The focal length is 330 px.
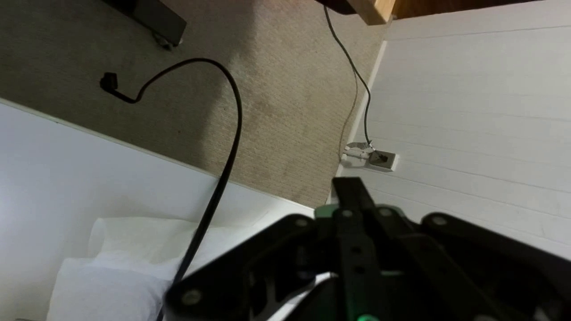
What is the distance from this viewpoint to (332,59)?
5.032ft

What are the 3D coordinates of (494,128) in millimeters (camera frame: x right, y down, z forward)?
(803, -133, 1272)

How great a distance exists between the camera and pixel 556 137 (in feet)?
3.690

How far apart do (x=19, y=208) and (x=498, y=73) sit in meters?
1.573

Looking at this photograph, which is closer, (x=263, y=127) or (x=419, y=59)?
(x=263, y=127)

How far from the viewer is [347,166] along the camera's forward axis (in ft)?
5.557

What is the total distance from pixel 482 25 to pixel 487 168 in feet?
2.227

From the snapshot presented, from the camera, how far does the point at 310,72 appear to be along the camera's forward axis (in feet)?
4.757

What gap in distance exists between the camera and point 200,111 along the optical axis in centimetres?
111.5

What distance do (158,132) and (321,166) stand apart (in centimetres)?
82.3

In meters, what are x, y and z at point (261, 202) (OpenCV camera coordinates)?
(-0.027, 0.041, 0.333)

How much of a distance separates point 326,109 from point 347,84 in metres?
0.199

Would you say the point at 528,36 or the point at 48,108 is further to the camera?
the point at 528,36

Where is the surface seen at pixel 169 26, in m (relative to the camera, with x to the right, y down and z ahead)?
(-0.336, -0.386, 0.928)

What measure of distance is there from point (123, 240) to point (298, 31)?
4.212 ft

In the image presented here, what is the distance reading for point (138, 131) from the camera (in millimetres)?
981

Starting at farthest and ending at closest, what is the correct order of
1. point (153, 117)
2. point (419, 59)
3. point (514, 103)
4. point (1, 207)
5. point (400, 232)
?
point (419, 59)
point (514, 103)
point (153, 117)
point (1, 207)
point (400, 232)

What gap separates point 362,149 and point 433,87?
431 mm

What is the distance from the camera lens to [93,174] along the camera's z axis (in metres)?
0.224

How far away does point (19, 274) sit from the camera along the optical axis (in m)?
0.204

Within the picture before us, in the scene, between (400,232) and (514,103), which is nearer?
(400,232)

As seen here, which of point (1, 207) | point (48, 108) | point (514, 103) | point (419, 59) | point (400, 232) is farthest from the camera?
point (419, 59)

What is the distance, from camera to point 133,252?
24.7cm
